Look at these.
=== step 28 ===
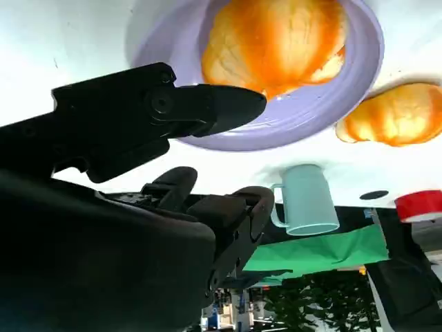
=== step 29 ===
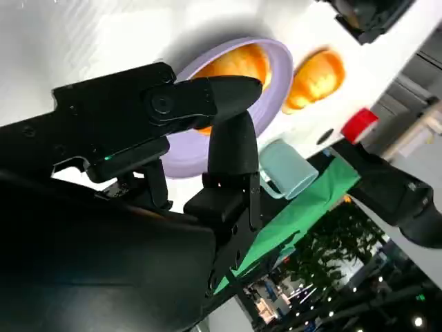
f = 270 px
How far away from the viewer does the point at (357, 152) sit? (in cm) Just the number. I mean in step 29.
134.1
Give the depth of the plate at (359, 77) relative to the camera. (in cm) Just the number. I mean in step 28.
22.7
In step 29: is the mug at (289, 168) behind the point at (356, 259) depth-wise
no
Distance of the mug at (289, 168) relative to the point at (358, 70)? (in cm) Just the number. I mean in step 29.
22.7
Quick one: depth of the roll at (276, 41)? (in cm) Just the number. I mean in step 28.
15.9
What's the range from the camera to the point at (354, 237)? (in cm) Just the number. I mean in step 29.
411.3
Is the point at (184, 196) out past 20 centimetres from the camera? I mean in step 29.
yes
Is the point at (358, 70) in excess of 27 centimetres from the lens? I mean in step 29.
yes
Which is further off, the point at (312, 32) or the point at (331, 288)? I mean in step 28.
point at (331, 288)
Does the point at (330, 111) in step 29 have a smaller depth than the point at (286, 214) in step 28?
no
